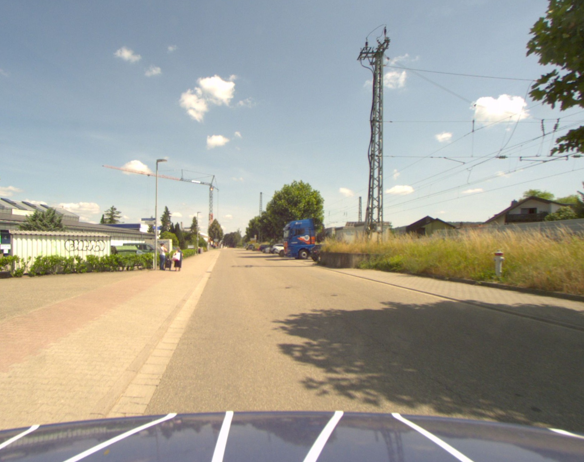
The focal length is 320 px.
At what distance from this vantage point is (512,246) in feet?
44.0

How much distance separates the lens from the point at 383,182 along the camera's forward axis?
2214 centimetres

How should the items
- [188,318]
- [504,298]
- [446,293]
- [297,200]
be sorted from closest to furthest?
[188,318] → [504,298] → [446,293] → [297,200]

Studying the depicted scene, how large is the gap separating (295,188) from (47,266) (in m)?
29.8

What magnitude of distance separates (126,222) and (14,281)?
198ft

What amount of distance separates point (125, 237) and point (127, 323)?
139ft

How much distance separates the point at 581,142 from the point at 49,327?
10.6 meters

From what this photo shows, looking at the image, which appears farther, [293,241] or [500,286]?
[293,241]

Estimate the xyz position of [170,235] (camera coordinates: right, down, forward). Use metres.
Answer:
(-20.45, 0.59, 50.84)

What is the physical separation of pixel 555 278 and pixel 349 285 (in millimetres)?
5874

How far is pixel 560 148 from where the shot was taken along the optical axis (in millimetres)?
7436

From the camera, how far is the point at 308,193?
129 feet

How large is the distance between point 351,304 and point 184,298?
4892 millimetres

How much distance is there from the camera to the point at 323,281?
15.1m

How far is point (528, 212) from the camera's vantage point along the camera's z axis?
61966mm

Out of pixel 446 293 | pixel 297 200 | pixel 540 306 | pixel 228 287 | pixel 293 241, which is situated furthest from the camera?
pixel 297 200

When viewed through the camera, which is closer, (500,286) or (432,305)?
(432,305)

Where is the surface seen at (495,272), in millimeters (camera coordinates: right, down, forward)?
(6907, 1501, 12918)

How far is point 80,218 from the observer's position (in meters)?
43.6

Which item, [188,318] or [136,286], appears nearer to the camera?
[188,318]

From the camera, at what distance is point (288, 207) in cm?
3736

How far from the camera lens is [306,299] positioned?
33.3 feet

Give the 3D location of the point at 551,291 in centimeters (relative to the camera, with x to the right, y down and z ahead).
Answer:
(663, 164, 998)
